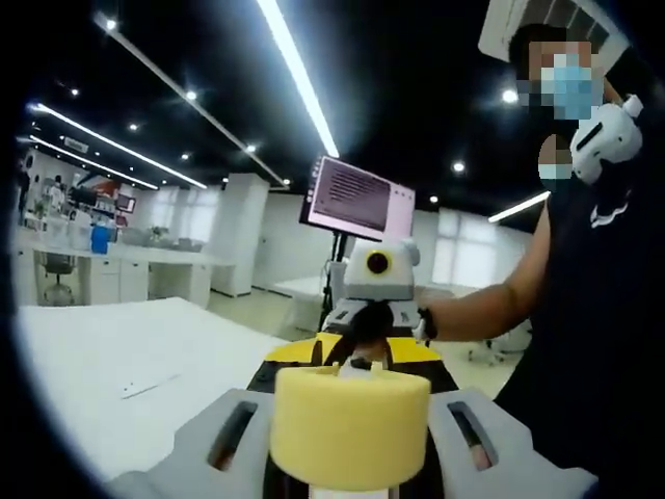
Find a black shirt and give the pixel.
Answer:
[592, 343]

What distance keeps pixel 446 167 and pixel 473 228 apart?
6.698 feet

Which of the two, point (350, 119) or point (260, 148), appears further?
point (260, 148)

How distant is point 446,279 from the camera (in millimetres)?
4448

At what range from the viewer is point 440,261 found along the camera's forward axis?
14.853 feet

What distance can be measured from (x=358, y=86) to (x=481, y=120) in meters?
1.491

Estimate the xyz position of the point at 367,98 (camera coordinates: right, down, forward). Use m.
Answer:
(0.210, -1.691, 2.089)

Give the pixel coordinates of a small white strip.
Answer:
(145, 387)

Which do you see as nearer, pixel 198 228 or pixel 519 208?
pixel 519 208

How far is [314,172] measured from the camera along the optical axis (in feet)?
3.034

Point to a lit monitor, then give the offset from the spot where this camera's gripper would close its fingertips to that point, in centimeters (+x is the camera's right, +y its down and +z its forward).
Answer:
(358, 195), offset (5.0, -29.1, 89.8)

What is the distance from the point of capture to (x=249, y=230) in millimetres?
4237

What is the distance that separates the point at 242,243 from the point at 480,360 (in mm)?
4610

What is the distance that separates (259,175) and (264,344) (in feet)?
14.477

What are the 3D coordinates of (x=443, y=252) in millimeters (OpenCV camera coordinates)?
(2082, 116, 4555)

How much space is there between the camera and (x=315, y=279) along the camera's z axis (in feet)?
11.948

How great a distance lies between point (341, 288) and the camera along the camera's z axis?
1.049 metres

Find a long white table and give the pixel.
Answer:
(95, 353)

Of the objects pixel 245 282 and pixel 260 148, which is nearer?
pixel 260 148

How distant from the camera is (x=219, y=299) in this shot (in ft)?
11.228

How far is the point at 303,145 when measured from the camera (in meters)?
3.223
